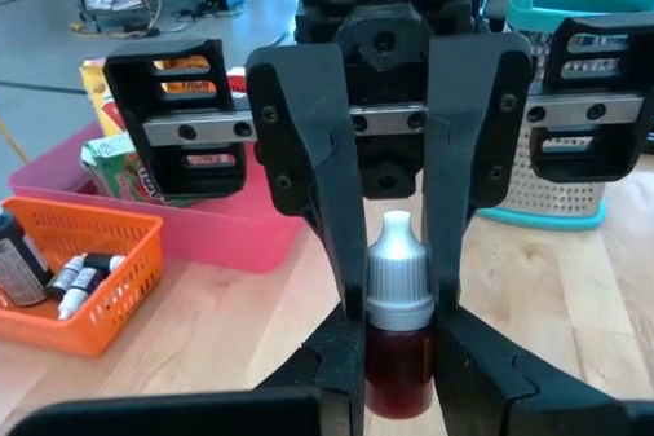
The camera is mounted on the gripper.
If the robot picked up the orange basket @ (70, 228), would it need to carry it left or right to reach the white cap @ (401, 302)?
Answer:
Right.
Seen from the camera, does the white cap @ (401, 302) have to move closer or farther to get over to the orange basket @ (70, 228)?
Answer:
Farther.
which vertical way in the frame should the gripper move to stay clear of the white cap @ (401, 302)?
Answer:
Down.
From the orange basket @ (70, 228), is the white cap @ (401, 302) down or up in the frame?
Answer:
Down.
